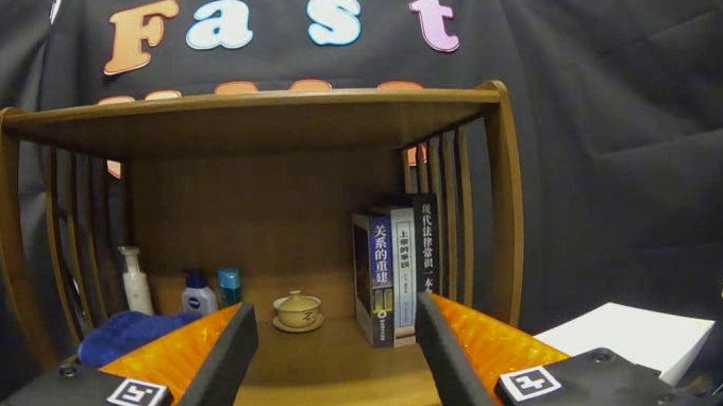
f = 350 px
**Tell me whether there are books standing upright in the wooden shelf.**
Yes, there are books standing upright in the wooden shelf.

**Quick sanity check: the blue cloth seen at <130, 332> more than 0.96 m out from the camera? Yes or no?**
no

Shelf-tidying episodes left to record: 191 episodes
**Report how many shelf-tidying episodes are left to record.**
191 episodes

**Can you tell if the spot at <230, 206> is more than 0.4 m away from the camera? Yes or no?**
yes

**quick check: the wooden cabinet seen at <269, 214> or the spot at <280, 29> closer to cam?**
the wooden cabinet seen at <269, 214>

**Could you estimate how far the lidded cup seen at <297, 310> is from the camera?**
0.564 m

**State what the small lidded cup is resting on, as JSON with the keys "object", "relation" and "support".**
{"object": "lidded cup", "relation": "on", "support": "saucer"}

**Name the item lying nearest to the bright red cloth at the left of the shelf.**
The cloth at the left of the shelf is blue, not red, and the white and blue bottles are close to it.

